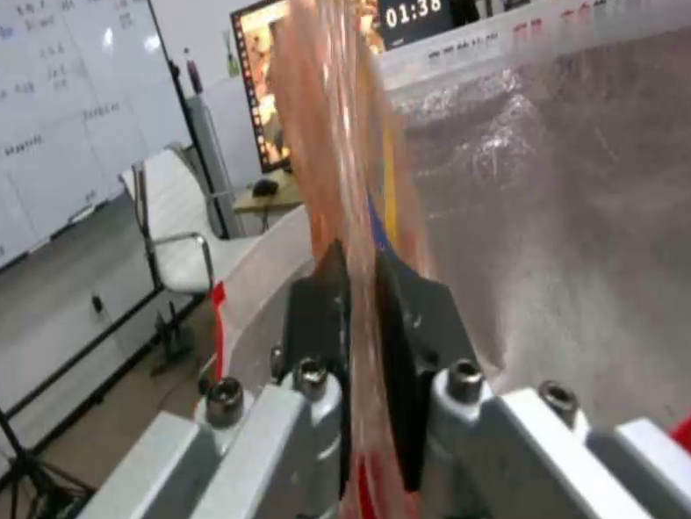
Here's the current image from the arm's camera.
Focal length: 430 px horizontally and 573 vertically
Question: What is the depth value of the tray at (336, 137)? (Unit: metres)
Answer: The z-distance from the camera to the tray at (336, 137) is 0.14 m.

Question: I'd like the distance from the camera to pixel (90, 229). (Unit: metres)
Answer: From the look of it, pixel (90, 229) is 2.58 m from the camera.

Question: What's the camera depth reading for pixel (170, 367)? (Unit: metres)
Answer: The distance from the camera to pixel (170, 367) comes out to 2.63 m.

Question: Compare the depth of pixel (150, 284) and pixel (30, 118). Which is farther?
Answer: Of the two, pixel (150, 284) and pixel (30, 118), the farther is pixel (150, 284).

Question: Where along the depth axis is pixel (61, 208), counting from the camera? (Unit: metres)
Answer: The camera sees pixel (61, 208) at a depth of 2.25 m.

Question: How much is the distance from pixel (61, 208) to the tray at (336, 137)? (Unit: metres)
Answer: Straight-line distance, pixel (61, 208) to the tray at (336, 137): 2.63 m.

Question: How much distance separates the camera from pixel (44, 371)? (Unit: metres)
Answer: The distance from the camera to pixel (44, 371) comes out to 2.35 m.

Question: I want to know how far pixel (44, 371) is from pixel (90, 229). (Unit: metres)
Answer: The 3D distance between pixel (44, 371) and pixel (90, 229) comes to 0.69 m.

